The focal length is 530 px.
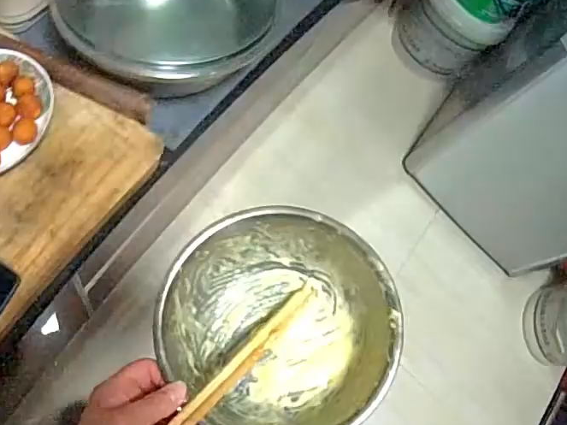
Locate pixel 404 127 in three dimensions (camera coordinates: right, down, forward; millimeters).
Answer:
(415, -302, 1755)

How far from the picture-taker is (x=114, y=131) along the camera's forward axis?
23.14 inches

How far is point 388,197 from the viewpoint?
5.694 ft

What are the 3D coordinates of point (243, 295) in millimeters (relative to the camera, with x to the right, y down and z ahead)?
(-34, 72, 446)

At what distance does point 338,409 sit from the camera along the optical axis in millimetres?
410

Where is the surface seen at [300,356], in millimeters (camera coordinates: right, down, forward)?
(16, 120, 431)

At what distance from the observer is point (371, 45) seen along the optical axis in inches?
71.49

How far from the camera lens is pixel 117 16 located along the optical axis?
62.3cm

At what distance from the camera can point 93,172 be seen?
56.4 centimetres

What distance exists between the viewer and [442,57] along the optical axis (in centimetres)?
171.0

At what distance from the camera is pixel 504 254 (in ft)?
5.43

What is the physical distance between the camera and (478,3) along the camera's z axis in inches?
58.95
